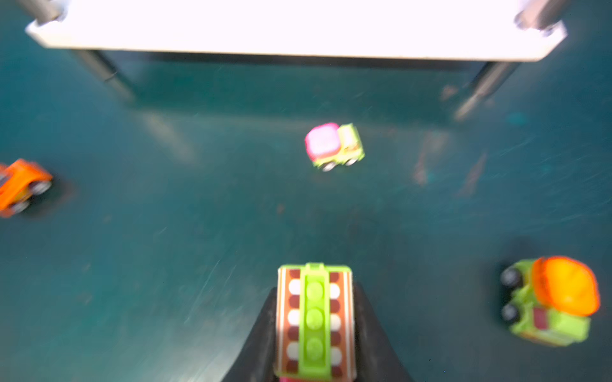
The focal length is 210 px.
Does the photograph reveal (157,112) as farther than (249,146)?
Yes

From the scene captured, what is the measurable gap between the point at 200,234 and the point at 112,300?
0.267ft

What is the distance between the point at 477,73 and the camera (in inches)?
9.75

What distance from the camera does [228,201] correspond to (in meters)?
0.207

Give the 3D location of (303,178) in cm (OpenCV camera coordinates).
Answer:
(-0.4, 0.3, 21.1)

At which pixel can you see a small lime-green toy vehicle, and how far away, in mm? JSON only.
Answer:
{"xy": [315, 317], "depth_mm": 68}

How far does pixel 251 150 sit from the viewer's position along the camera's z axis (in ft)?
0.746

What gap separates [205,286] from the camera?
17.8 centimetres

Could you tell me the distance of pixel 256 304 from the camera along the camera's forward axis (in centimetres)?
17.0

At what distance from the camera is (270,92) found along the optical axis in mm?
257

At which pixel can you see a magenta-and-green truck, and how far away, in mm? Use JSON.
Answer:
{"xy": [332, 145], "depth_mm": 185}

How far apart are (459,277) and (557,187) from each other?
0.125 metres

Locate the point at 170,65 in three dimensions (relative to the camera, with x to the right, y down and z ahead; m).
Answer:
(-0.184, -0.138, 0.288)

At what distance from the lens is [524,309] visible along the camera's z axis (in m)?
0.147

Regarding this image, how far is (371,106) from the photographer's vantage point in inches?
9.42

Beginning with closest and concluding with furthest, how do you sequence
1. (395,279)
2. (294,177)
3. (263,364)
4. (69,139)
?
(263,364)
(395,279)
(294,177)
(69,139)

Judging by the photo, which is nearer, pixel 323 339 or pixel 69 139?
pixel 323 339

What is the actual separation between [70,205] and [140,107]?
12.1 cm

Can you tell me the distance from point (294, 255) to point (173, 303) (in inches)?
4.08
